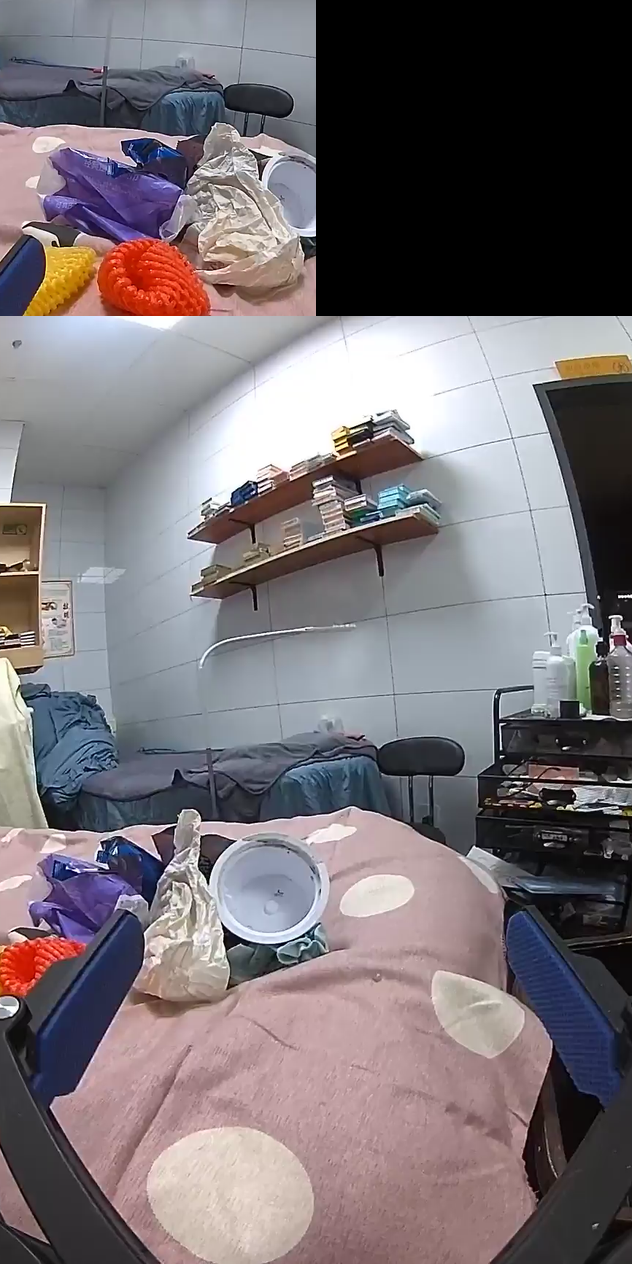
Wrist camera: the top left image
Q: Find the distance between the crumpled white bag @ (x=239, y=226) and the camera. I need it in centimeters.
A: 30.2 centimeters
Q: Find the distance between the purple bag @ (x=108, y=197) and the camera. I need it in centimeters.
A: 33.0 centimeters
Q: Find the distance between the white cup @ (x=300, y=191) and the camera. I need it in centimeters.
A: 38.2 centimeters
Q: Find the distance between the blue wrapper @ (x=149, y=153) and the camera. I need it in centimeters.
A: 35.1 centimeters
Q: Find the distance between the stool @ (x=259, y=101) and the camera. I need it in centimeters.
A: 151.6 centimeters
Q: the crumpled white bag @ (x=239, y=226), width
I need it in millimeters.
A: 92 millimeters
